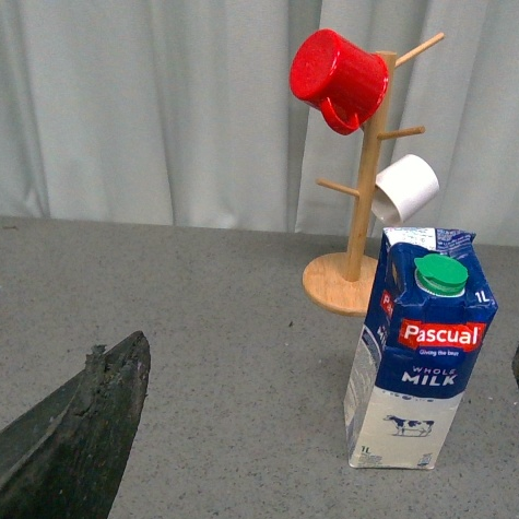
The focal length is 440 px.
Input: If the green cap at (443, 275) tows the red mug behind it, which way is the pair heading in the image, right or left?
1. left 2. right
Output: 2
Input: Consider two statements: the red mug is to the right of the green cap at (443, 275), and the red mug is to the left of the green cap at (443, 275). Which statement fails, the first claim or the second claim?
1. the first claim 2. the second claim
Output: 1
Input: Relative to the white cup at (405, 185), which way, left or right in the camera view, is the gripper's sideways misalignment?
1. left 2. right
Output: 1
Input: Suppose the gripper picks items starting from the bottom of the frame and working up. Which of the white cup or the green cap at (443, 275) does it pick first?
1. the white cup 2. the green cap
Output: 2
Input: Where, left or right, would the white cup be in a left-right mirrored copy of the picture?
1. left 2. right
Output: 1
